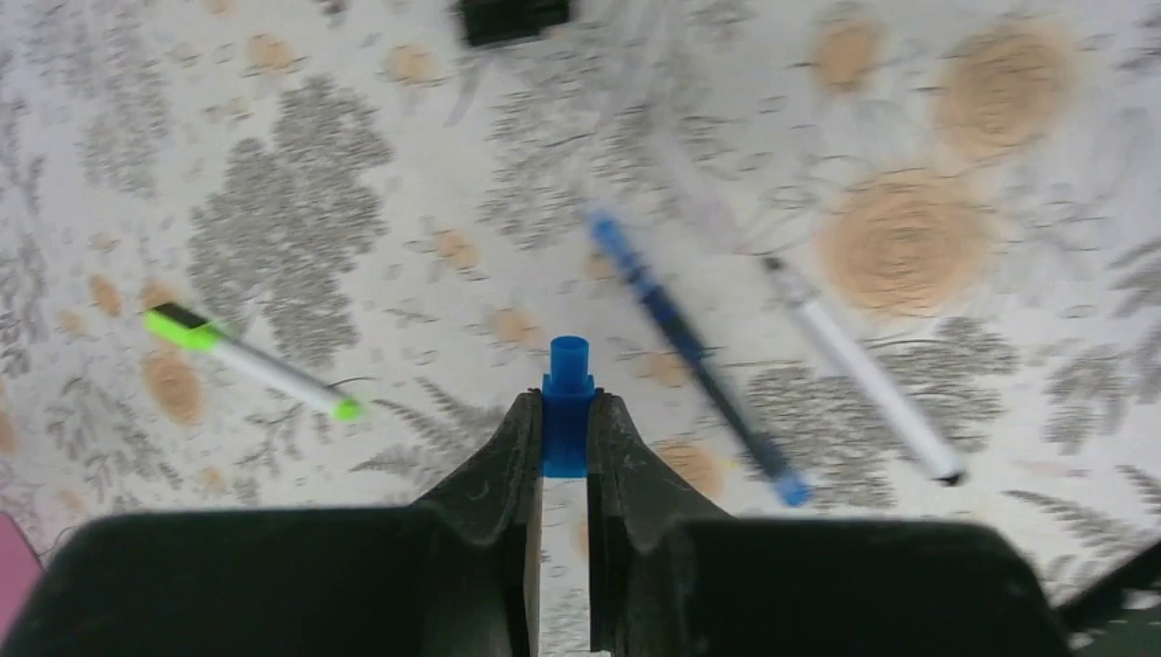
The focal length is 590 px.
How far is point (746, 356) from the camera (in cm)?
18.9
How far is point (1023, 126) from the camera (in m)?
0.145
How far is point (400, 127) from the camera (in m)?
0.202
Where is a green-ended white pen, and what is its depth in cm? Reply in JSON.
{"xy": [180, 325], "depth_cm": 25.8}
